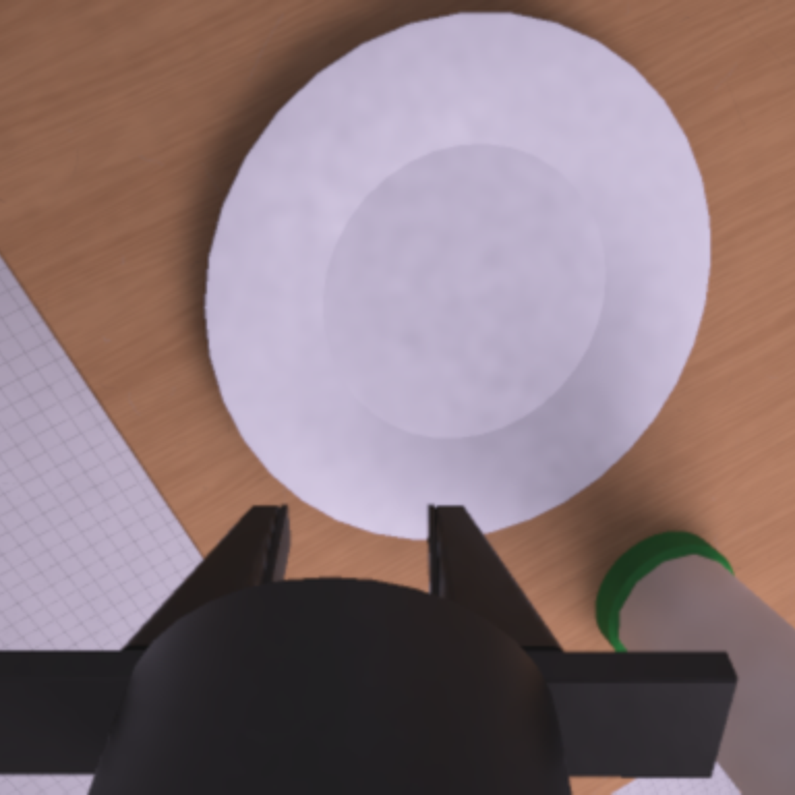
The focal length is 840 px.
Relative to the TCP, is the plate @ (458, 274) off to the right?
Yes
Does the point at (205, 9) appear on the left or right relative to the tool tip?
left
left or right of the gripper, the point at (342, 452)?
left
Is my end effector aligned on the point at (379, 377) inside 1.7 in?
No
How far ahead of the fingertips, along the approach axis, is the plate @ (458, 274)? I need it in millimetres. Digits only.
257
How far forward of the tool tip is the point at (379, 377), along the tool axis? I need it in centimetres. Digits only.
23.9
